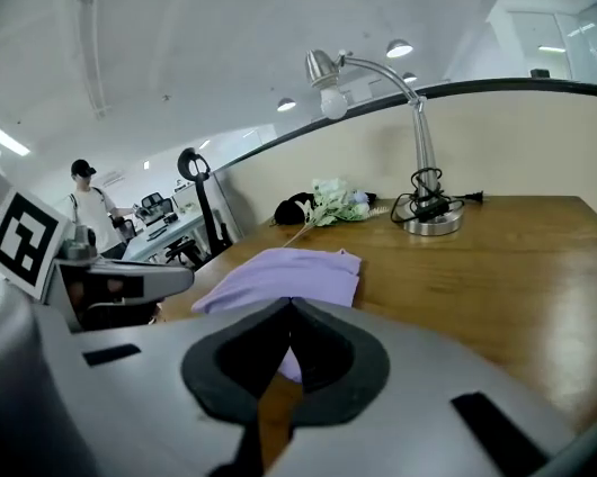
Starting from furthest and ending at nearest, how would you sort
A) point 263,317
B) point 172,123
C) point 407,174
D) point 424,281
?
point 172,123, point 407,174, point 424,281, point 263,317

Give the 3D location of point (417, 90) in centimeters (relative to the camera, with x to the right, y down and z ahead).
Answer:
(31.2, -36.5, 28.6)

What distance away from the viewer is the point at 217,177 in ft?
3.341

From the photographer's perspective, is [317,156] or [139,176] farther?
[139,176]

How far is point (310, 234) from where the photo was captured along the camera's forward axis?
453mm

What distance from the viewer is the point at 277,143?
60.4cm

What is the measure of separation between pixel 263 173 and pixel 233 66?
379.7 centimetres

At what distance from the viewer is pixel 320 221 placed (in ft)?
1.460

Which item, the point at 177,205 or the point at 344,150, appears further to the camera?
the point at 177,205

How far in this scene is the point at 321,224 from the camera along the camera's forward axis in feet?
1.452

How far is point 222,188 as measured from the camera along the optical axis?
41.70 inches

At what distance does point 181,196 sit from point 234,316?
93.60 inches

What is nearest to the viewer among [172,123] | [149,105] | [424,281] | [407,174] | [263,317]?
[263,317]

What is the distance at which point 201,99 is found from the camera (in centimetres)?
268.5

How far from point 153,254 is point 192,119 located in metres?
3.741

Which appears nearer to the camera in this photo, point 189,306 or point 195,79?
point 189,306

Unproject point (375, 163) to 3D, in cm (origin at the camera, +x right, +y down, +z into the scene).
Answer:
(22.4, -20.9, 43.5)

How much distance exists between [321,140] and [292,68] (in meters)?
4.501

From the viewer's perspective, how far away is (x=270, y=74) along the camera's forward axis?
2958 mm

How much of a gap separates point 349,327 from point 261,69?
4.737 meters

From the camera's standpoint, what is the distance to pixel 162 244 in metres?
1.027

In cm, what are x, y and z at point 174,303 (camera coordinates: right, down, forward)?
(-30.7, 17.1, 36.1)

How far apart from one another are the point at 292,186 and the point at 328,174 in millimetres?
179
